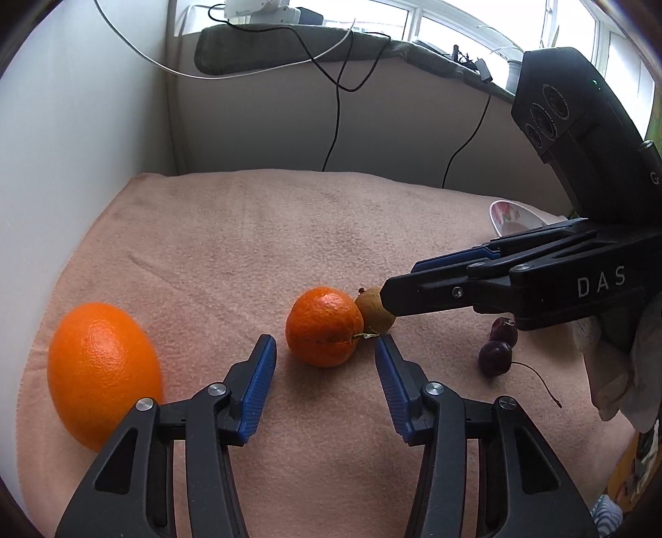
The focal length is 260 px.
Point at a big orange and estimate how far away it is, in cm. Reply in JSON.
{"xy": [325, 320], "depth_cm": 11.5}
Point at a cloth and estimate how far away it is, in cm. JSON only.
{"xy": [210, 260], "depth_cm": 16.8}
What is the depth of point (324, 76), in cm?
28.9
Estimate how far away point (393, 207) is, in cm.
24.2
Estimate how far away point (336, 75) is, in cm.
29.0
